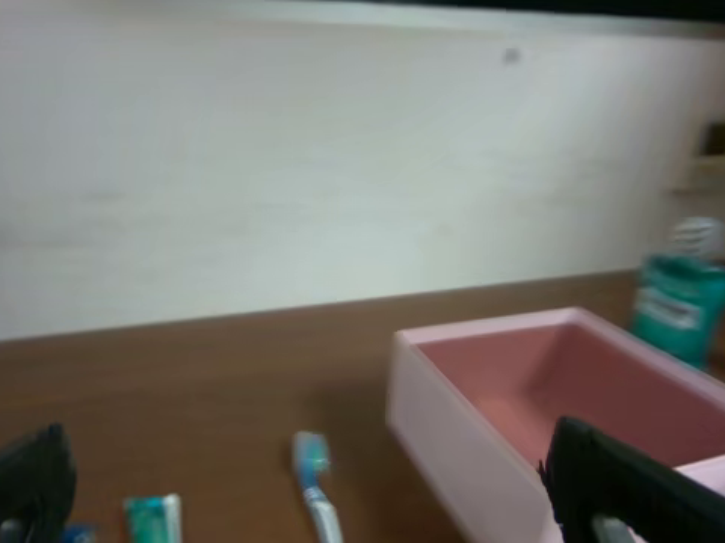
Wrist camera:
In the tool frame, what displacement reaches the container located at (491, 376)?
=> right 17.1 centimetres / down 22.4 centimetres / forward 30.8 centimetres
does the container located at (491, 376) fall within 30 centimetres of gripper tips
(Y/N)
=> N
